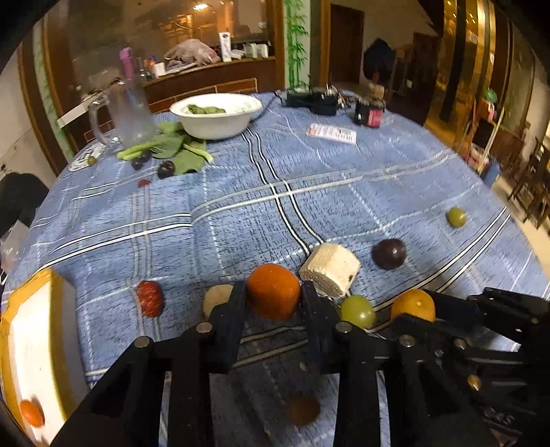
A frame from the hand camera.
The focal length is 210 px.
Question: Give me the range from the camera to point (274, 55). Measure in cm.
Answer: 75.4 centimetres

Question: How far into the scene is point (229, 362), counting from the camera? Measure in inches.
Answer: 2.6 inches

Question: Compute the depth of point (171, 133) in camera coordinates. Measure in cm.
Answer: 31.6 centimetres

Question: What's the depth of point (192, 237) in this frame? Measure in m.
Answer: 0.186 metres

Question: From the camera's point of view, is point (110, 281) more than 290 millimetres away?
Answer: no

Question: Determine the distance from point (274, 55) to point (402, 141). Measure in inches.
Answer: 33.2 inches

